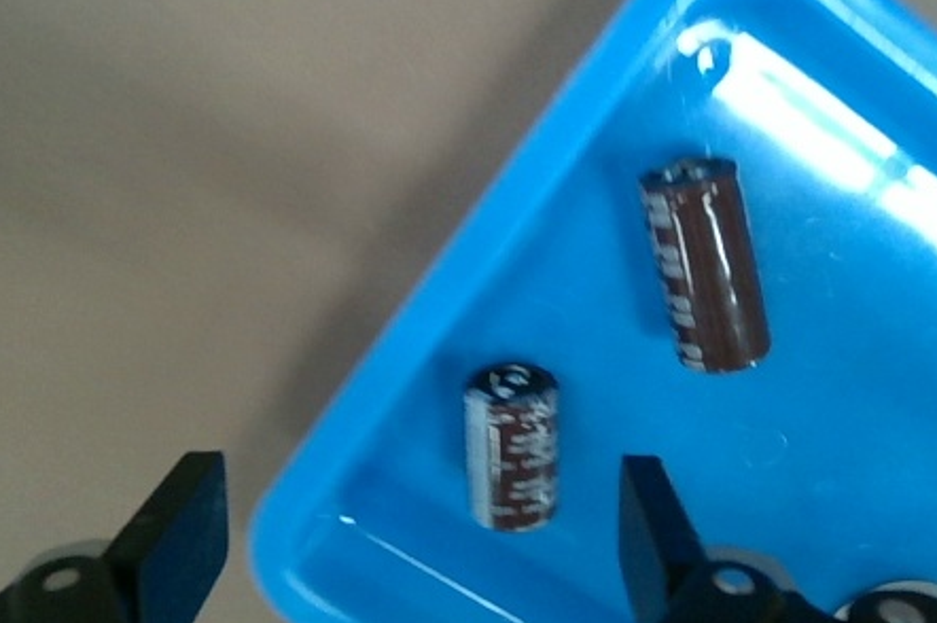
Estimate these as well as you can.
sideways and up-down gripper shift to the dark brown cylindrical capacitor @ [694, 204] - right: 7 cm, up: 6 cm
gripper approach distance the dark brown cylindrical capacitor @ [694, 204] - 8 cm
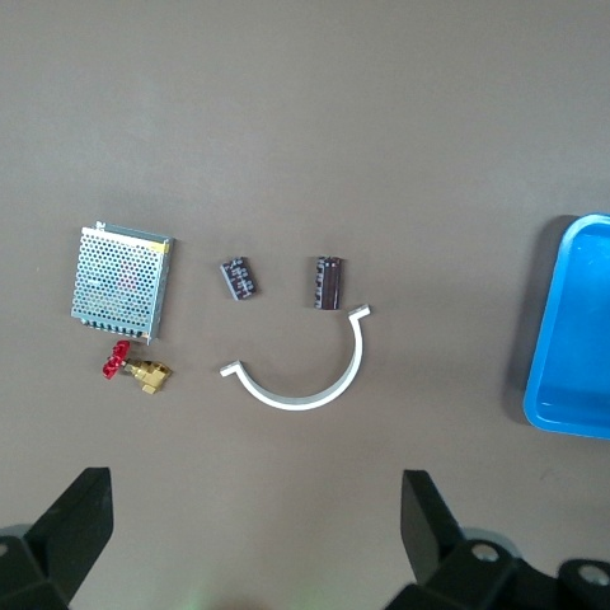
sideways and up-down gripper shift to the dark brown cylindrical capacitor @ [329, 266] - right: 6 cm, up: 8 cm
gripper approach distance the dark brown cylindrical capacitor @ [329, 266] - 43 cm
